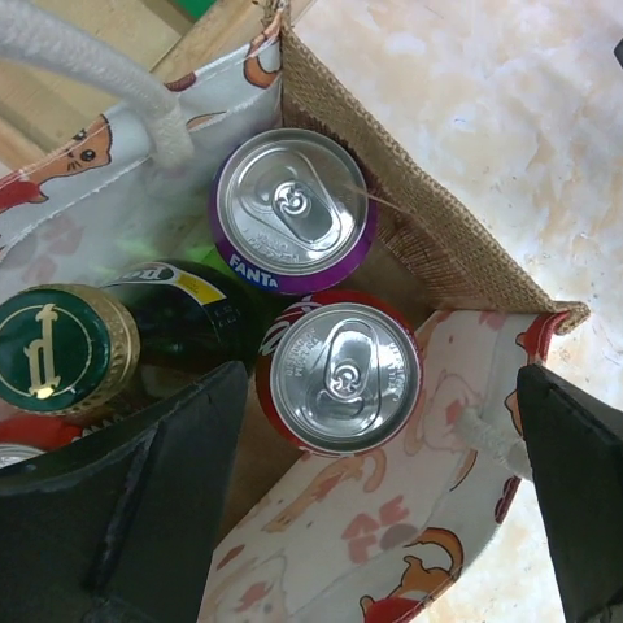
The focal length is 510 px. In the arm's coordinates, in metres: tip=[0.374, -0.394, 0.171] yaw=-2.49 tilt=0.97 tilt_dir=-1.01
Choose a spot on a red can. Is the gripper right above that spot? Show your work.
Red can: pixel (343, 377)
Where the gripper would land: (369, 374)
Error right in the image ≈ -0.010 m
Error up in the image ≈ -0.001 m
Image right, in the arm's axes = (cos(yaw), sin(yaw)) = (cos(-2.49), sin(-2.49)) = (-0.795, -0.606)
Image up, in the arm's axes = (-sin(yaw), cos(yaw)) = (0.606, -0.795)
Move = error right × image right + error up × image up = -0.010 × (-0.795, -0.606) + (-0.001) × (0.606, -0.795) = (0.007, 0.007) m
Goal = tip + move = (0.374, -0.394) + (0.007, 0.007) = (0.381, -0.387) m
Distance to move = √(0.007² + 0.007²) = 0.010 m
Lined up (within 0.02 m)? 0.010 < 0.02, so yes
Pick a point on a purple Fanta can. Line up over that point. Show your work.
Purple Fanta can: pixel (291, 210)
Where the gripper would land: (369, 374)
Error right in the image ≈ -0.029 m
Error up in the image ≈ 0.057 m
Image right, in the arm's axes = (cos(yaw), sin(yaw)) = (cos(-2.49), sin(-2.49)) = (-0.795, -0.606)
Image up, in the arm's axes = (-sin(yaw), cos(yaw)) = (0.606, -0.795)
Move = error right × image right + error up × image up = -0.029 × (-0.795, -0.606) + 0.057 × (0.606, -0.795) = (0.058, -0.028) m
Goal = tip + move = (0.374, -0.394) + (0.058, -0.028) = (0.432, -0.422) m
Distance to move = √(0.058² + (-0.028)²) = 0.064 m
Lined up already (within 0.02 m)? 0.064 ≥ 0.02, so no
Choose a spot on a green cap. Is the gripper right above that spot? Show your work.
Green cap: pixel (42, 348)
Where the gripper would land: (369, 374)
Error right in the image ≈ -0.073 m
Error up in the image ≈ 0.007 m
Image right, in the arm's axes = (cos(yaw), sin(yaw)) = (cos(-2.49), sin(-2.49)) = (-0.795, -0.606)
Image up, in the arm's axes = (-sin(yaw), cos(yaw)) = (0.606, -0.795)
Move = error right × image right + error up × image up = -0.073 × (-0.795, -0.606) + 0.007 × (0.606, -0.795) = (0.062, 0.039) m
Goal = tip + move = (0.374, -0.394) + (0.062, 0.039) = (0.436, -0.355) m
Distance to move = √(0.062² + 0.039²) = 0.073 m
Lined up (within 0.02 m)? 0.073 ≥ 0.02, so no
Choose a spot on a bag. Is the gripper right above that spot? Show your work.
Bag: pixel (387, 534)
Where the gripper would land: (369, 374)
Error right in the image ≈ 0.007 m
Error up in the image ≈ -0.060 m
Image right, in the arm's axes = (cos(yaw), sin(yaw)) = (cos(-2.49), sin(-2.49)) = (-0.795, -0.606)
Image up, in the arm's axes = (-sin(yaw), cos(yaw)) = (0.606, -0.795)
Move = error right × image right + error up × image up = 0.007 × (-0.795, -0.606) + (-0.060) × (0.606, -0.795) = (-0.042, 0.043) m
Goal = tip + move = (0.374, -0.394) + (-0.042, 0.043) = (0.332, -0.351) m
Distance to move = √((-0.042)² + 0.043²) = 0.060 m
Lined up (within 0.02 m)? 0.060 ≥ 0.02, so no
